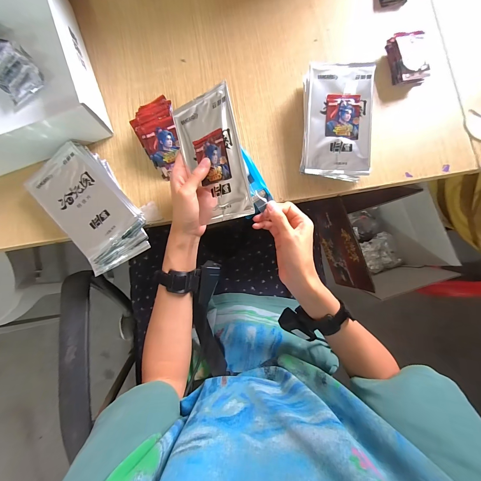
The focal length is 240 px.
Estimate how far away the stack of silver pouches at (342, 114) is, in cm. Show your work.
Endpoints: (339, 63), (332, 179)
Real size ≈ 19.5 cm
Size in the image = √((339 − 332)² + (179 − 63)²) = 116 px
Depth = focal length × real size / size in the image = 240 × 19.5 / 116 = 40.3 cm
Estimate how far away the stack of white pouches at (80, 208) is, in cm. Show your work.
Endpoints: (50, 158), (131, 259)
Real size ≈ 21.7 cm
Size in the image = √((131 − 50)² + (259 − 158)²) = 129 px
Depth = focal length × real size / size in the image = 240 × 21.7 / 129 = 40.4 cm
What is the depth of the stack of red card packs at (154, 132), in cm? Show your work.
Endpoints: (135, 113), (169, 176)
Real size ≈ 12.2 cm
Size in the image = √((169 − 135)² + (176 − 113)²) = 72 px
Depth = focal length × real size / size in the image = 240 × 12.2 / 72 = 40.7 cm
